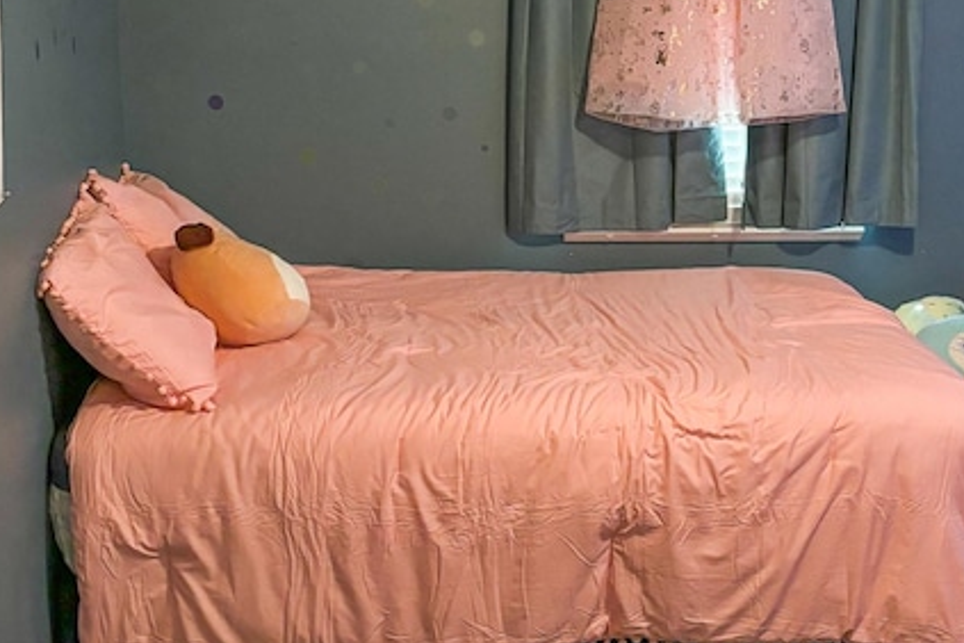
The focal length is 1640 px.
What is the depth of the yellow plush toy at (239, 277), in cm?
344.3
